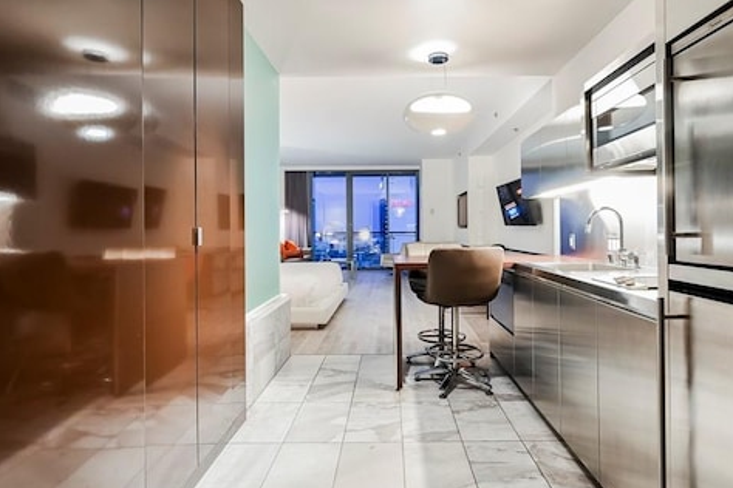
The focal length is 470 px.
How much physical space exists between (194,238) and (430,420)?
5.65ft

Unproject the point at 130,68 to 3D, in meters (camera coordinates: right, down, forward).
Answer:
(-0.77, -0.58, 1.58)

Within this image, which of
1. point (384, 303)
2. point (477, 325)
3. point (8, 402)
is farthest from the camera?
point (384, 303)

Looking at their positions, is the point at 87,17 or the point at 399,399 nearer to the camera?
the point at 87,17

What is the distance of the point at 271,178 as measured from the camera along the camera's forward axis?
3.84 metres

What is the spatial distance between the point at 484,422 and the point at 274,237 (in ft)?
7.10

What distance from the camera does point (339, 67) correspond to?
12.5ft

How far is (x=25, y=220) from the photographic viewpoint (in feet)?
3.70

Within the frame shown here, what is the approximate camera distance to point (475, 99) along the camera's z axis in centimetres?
551

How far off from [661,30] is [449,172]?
935cm

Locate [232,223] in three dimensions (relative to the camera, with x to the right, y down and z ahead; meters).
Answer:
(-0.74, -0.12, 2.70)

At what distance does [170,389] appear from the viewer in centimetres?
190

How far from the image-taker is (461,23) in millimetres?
2895

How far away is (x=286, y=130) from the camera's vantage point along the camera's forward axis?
25.4 feet

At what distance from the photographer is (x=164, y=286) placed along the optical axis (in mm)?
1864

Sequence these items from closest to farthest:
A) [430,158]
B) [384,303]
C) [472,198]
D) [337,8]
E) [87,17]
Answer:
1. [87,17]
2. [337,8]
3. [384,303]
4. [472,198]
5. [430,158]

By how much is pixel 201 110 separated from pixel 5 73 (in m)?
1.19

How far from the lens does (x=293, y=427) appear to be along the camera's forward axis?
2.78 meters

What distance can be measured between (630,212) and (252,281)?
250cm

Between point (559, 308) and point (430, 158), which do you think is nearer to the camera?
point (559, 308)

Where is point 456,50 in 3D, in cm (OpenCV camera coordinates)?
(66, -141, 334)

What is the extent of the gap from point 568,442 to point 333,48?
2.90m

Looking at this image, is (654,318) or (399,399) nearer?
(654,318)
